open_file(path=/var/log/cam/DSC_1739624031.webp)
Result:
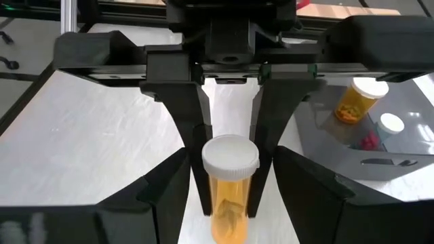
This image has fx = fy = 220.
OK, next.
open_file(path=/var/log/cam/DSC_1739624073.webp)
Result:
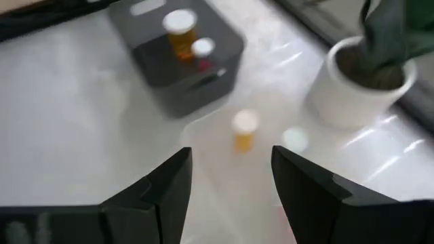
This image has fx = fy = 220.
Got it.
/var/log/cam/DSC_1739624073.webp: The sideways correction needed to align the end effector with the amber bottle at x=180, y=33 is 0.061 m to the left.
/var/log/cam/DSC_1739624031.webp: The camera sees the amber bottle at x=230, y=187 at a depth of 0.102 m.
